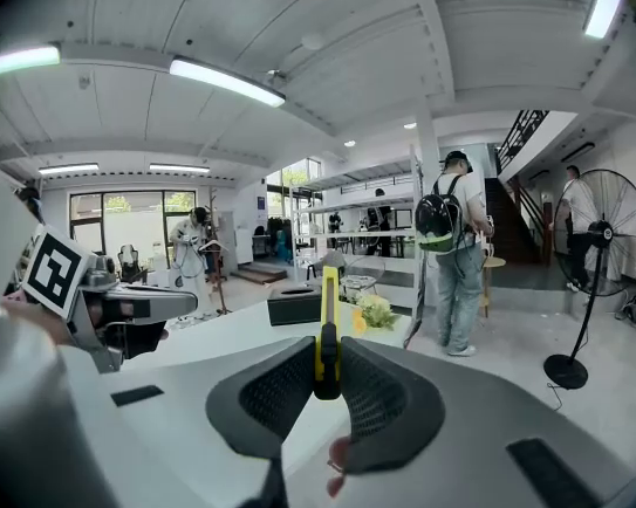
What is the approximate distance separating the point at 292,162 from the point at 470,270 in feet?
12.663

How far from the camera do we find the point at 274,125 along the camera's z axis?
263.9 centimetres

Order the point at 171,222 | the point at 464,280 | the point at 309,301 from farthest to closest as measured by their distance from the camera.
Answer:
the point at 171,222 > the point at 464,280 > the point at 309,301

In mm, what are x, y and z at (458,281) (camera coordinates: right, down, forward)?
(1139, 225, 1187)

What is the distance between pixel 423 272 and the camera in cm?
209.3

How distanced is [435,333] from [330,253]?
1.632 meters

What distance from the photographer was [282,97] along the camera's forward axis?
1.548m

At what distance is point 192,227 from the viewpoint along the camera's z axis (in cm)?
212.0

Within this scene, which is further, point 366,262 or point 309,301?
point 366,262

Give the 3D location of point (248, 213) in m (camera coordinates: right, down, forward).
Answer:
(-2.248, -1.307, 5.532)

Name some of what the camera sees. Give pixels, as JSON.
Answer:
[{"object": "yellow utility knife", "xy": [327, 324]}]

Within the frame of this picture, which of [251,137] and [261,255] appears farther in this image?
[261,255]

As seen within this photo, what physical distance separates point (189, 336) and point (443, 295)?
1.732m

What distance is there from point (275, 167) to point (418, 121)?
3.206m

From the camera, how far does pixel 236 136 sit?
2.786 metres

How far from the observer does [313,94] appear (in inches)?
74.06

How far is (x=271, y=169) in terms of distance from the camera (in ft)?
13.436

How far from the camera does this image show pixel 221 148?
10.270 feet
